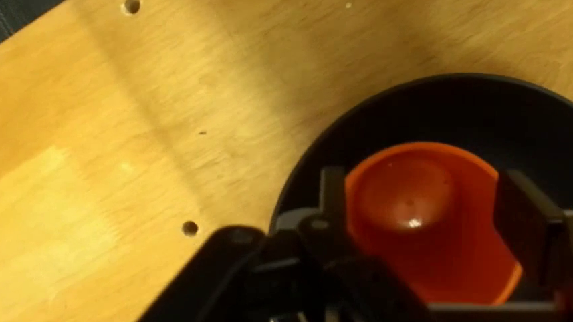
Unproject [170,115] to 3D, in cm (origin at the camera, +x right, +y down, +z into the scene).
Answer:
(-6.7, -2.7, 29.4)

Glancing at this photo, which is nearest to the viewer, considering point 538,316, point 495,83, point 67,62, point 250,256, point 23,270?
point 538,316

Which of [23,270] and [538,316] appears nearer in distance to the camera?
[538,316]

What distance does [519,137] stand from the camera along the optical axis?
233 millimetres

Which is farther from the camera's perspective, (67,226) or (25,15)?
(25,15)

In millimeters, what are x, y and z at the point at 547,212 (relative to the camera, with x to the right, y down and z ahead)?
(71, 14, 129)

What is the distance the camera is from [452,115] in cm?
23.3

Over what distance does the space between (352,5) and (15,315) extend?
28.0cm

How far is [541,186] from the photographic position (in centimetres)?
25.0

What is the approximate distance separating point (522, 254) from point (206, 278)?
97mm

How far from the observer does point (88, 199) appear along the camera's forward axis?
30.9 centimetres

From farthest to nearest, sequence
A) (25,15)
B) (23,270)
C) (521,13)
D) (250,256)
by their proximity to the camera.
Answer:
(25,15)
(23,270)
(521,13)
(250,256)

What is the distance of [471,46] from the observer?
0.260 m

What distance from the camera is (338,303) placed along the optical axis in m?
0.095

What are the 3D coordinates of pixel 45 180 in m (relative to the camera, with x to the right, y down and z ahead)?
(-0.144, 0.012, 0.312)

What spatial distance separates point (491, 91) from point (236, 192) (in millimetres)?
155

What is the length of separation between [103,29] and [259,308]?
0.232 meters

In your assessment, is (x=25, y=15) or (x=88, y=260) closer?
(x=88, y=260)

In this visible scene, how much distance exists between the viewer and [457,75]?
0.197 m

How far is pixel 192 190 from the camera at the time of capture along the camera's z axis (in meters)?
0.298

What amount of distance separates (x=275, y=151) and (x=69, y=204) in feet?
0.426

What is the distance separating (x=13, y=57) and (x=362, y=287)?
290 millimetres

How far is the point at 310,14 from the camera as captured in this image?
273 millimetres
